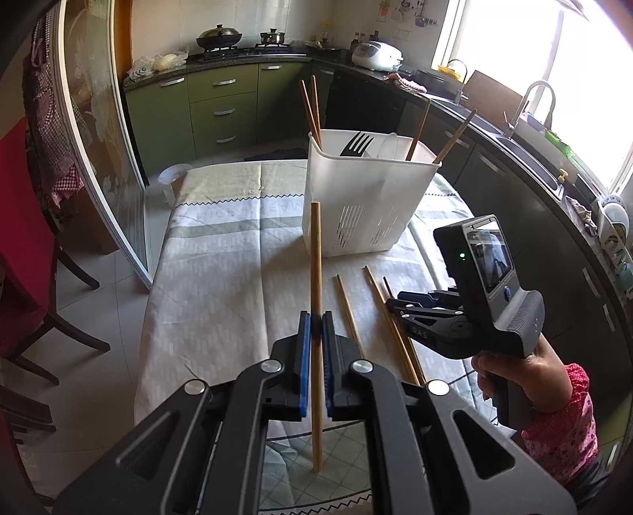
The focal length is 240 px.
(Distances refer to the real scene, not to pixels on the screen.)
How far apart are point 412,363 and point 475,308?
133 millimetres

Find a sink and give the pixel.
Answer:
(528, 156)

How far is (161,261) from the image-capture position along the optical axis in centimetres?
29.6

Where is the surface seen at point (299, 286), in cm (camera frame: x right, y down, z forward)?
(-1.9, 3.4, 30.5)

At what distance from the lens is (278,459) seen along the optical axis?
179mm

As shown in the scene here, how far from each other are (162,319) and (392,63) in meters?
1.746

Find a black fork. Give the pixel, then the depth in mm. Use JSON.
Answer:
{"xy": [356, 144], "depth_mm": 259}

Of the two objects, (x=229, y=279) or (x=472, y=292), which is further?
(x=229, y=279)

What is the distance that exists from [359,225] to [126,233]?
99.2cm

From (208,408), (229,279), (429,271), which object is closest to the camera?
(208,408)

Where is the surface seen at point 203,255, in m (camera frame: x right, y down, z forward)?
(-0.154, -0.006, 0.313)

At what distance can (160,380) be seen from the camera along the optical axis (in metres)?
0.206

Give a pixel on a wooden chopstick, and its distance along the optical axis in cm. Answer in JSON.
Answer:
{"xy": [315, 257], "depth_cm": 13.6}

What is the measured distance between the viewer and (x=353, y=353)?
0.294ft

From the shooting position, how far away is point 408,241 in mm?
377

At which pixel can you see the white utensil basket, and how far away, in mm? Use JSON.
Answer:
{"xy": [364, 206], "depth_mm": 264}

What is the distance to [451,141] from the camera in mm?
210

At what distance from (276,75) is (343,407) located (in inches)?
72.01

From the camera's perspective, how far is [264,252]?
330 millimetres

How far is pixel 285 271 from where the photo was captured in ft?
1.035

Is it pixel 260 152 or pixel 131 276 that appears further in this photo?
pixel 260 152
